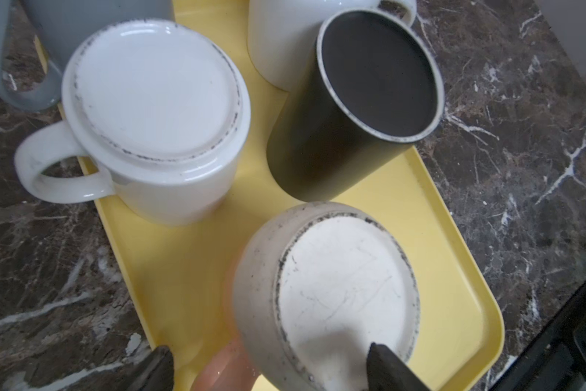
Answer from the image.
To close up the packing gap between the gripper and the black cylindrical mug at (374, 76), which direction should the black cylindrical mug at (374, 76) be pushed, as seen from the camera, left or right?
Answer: Left
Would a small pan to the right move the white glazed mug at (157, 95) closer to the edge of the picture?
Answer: Yes
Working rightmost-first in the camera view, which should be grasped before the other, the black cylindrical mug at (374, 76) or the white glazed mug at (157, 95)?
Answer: The black cylindrical mug
